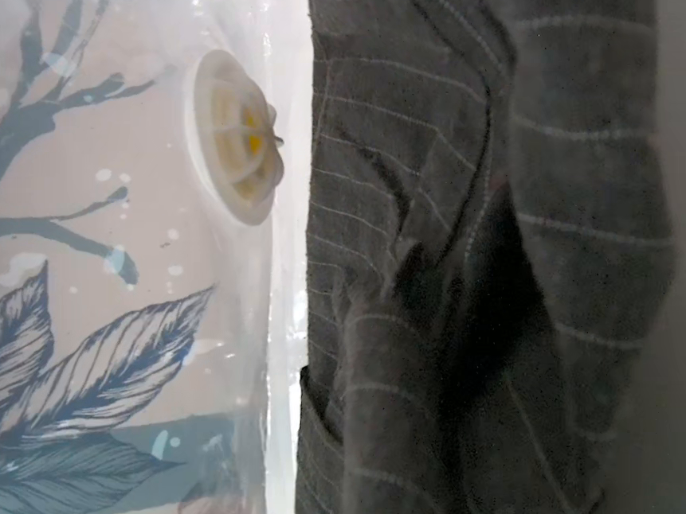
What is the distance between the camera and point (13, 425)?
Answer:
59 centimeters
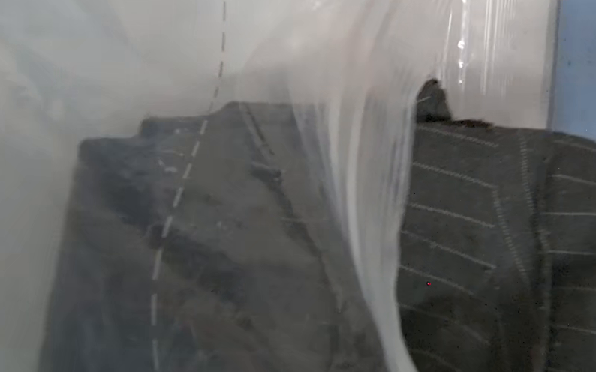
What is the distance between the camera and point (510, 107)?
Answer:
22 centimeters
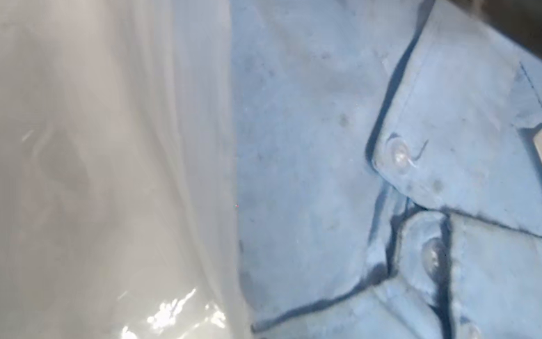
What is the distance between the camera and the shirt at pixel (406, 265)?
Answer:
15 centimeters
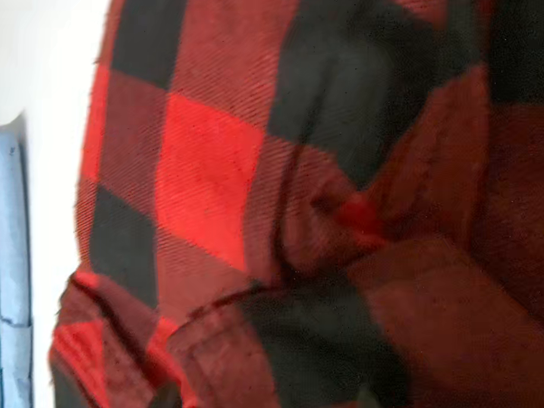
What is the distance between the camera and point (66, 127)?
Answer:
23 centimeters
